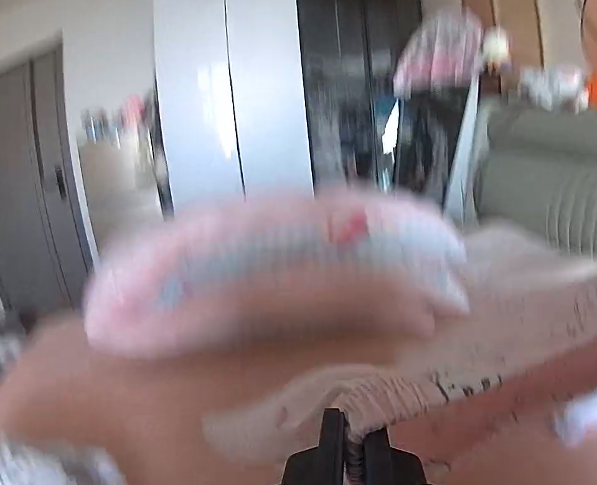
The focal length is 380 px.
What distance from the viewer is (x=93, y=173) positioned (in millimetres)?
1772

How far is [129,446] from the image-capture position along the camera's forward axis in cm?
54.1

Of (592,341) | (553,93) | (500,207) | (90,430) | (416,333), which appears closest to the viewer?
(592,341)

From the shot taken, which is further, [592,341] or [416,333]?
[416,333]

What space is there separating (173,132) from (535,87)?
1563 millimetres

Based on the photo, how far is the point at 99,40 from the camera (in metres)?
1.763

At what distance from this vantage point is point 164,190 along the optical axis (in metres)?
1.796

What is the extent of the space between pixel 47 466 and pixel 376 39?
7.136 ft

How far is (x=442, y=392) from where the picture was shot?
100mm

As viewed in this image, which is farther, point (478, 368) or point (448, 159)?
point (448, 159)

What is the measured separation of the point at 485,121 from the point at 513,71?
10.80 inches

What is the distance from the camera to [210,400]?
650 millimetres

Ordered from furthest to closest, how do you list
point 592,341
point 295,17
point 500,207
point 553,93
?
point 295,17, point 500,207, point 553,93, point 592,341

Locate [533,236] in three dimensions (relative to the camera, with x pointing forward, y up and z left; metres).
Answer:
(1.148, 0.053, -0.802)

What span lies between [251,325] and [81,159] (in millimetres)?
1549

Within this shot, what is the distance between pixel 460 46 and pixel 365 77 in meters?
0.552

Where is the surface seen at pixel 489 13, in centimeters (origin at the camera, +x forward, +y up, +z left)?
(137.7, 111.5, -80.2)

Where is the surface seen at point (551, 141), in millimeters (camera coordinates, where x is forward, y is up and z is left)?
(1086, 396, -846)

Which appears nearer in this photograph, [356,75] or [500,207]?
[500,207]

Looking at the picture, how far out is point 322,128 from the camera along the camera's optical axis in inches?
76.20

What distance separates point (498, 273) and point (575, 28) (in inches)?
40.16

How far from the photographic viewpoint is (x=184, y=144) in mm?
1769

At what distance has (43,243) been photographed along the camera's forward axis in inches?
80.16
